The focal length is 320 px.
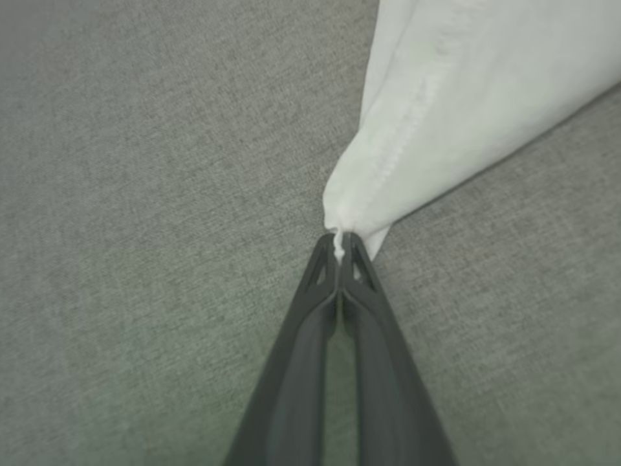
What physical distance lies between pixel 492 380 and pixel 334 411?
0.148 ft

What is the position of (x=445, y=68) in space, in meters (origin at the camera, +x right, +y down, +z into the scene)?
(0.041, -0.050, 0.092)

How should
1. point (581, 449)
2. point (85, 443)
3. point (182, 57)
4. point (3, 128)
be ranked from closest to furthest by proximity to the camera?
point (581, 449) → point (85, 443) → point (182, 57) → point (3, 128)

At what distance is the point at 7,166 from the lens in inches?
5.55

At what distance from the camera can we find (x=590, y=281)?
3.25 inches

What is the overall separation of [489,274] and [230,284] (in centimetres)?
7.9

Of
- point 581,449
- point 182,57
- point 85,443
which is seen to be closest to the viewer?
point 581,449

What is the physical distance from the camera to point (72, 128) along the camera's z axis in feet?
0.440

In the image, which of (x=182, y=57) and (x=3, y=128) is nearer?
(x=182, y=57)

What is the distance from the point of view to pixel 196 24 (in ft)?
0.426

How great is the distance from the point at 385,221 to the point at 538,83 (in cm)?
6.0

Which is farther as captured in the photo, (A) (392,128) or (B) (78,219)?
(B) (78,219)

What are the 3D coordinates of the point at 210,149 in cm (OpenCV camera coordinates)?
(-3.6, -3.0, 11.5)

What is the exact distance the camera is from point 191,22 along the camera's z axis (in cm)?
13.1

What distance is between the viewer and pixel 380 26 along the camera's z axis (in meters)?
0.107

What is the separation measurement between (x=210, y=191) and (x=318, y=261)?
0.160 ft

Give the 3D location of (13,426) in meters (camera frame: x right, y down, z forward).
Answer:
(-0.106, 0.069, 0.112)

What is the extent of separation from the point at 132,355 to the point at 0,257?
0.255 ft

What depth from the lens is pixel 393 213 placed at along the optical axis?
9.5 cm

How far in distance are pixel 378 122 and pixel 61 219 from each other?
0.126 metres

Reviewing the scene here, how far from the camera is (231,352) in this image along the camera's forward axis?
10.0 cm

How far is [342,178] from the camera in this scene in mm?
100

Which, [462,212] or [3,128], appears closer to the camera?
[462,212]
